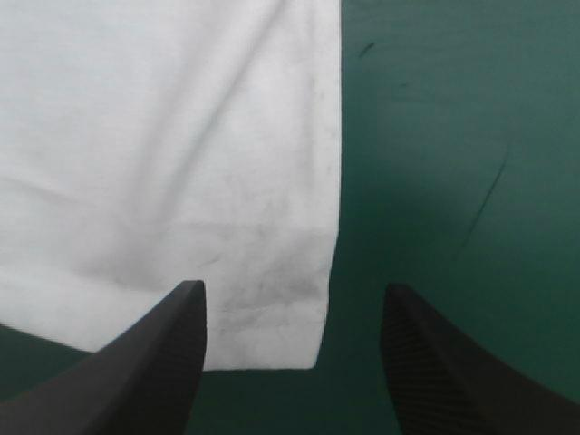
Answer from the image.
Q1. What depth would a depth sensor at the camera report for the T-shirt at (x=164, y=163)?
A1. That's 16.1 cm.

Q2. Measure how far point (x=421, y=350) and the T-shirt at (x=164, y=163) are from each other.
A2. roughly 10.9 cm

Q3. the depth at point (x=201, y=68)?
A3. Close to 15.3 cm.

Q4. Please tell me the depth of point (x=155, y=330) as seen from the camera.
A4. About 9.1 cm from the camera.

Q5. Which is farther away in this picture, point (x=247, y=101) or point (x=421, y=350)?
A5. Point (x=247, y=101), it's more distant.

Q6. From where this photo was taken, how far away is point (x=95, y=302)?
A6. Approximately 17.4 cm.

